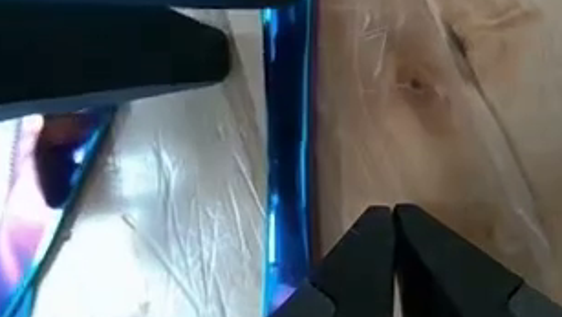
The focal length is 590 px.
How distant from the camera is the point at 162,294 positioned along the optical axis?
121mm

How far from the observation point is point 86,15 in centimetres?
10.6

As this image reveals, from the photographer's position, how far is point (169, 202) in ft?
0.394

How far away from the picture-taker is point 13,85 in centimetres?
9.9

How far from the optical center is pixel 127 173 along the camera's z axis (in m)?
0.126

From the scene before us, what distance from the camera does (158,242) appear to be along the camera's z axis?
122mm

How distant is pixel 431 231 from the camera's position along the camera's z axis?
8.0cm

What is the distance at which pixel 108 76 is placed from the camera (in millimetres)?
103
